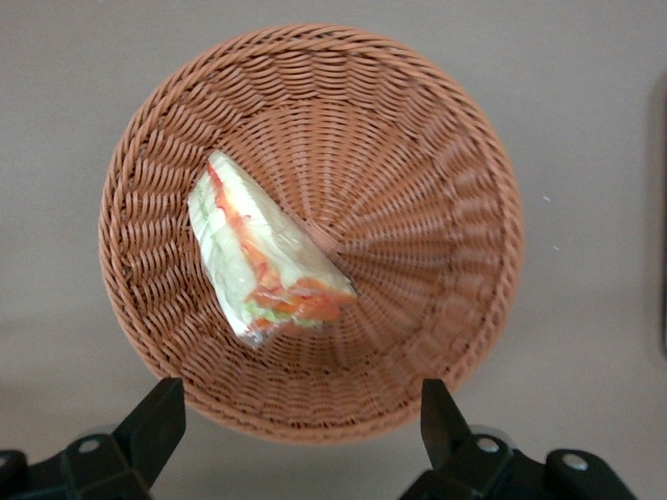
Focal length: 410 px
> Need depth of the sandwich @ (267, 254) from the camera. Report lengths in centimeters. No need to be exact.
23 cm.
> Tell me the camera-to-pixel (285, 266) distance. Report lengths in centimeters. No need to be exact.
22 cm.
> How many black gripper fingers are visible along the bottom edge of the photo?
Two gripper fingers
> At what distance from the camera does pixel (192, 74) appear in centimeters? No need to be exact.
26 cm.
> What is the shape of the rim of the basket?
The rim of the basket is round.
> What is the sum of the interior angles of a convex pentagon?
The interior angles of a convex pentagon sum to 540 degrees.
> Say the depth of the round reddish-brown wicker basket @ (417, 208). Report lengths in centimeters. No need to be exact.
31 cm.
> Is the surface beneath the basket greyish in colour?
Yes, it is greyish.
